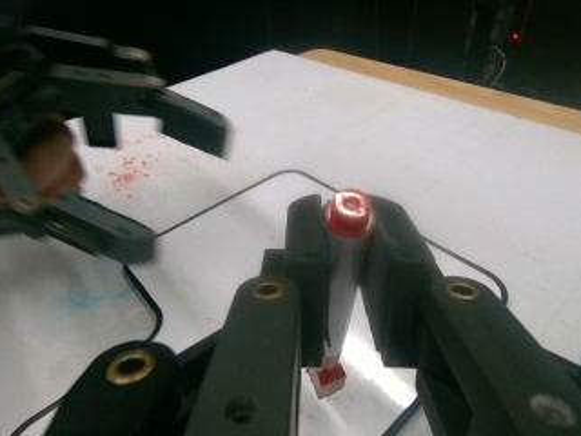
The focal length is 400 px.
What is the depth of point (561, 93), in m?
1.642
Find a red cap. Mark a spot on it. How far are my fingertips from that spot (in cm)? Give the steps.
Where the fingertips would meet: at (341, 240), depth ≈ 11.2 cm
Red cap: at (349, 208), depth ≈ 9.2 cm
Ahead = object depth − fingertip depth = 9.2 − 11.2 = -2.0 cm
Right of the fingertips ≈ 0.0 cm
Down from the fingertips ≈ -0.9 cm
Total distance = √(ahead² + right² + down²) = √((-2.0)² + 0.0² + (-0.9)²) = 2.2 cm
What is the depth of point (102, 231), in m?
0.151
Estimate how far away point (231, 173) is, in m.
0.353
